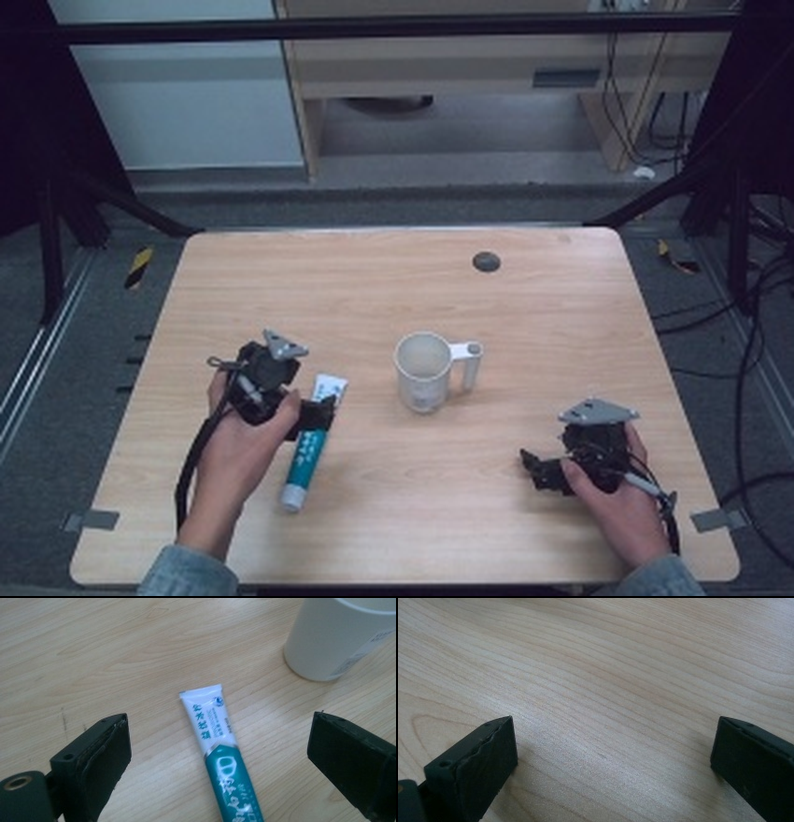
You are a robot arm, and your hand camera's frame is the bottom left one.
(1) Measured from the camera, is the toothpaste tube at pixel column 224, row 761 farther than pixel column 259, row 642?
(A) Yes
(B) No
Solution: B
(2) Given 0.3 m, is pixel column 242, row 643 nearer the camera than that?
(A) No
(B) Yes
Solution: B
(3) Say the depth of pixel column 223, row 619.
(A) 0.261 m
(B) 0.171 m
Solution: A
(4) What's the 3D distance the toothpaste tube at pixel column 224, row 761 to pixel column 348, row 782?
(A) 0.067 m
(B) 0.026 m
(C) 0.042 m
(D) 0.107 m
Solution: D
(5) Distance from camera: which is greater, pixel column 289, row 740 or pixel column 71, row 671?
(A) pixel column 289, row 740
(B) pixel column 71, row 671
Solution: B
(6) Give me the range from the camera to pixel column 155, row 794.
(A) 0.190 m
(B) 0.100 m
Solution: A
